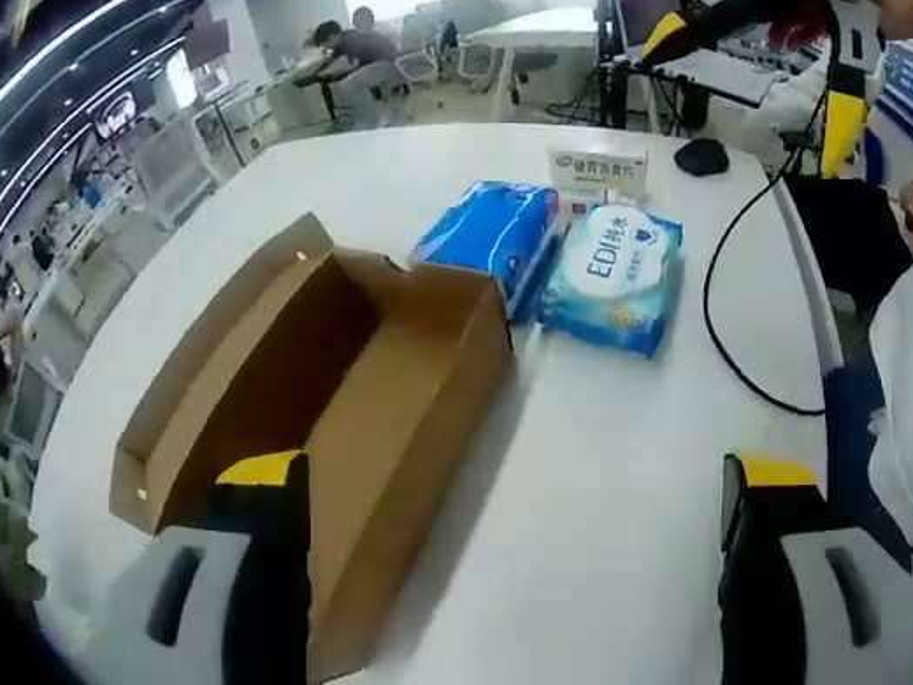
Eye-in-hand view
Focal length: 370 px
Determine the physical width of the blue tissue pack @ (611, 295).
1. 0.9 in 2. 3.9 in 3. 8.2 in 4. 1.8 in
2
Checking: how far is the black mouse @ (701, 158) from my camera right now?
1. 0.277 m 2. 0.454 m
2
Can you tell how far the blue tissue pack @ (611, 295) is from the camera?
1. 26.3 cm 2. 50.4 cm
1
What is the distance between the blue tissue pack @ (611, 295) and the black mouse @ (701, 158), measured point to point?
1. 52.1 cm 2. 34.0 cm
2
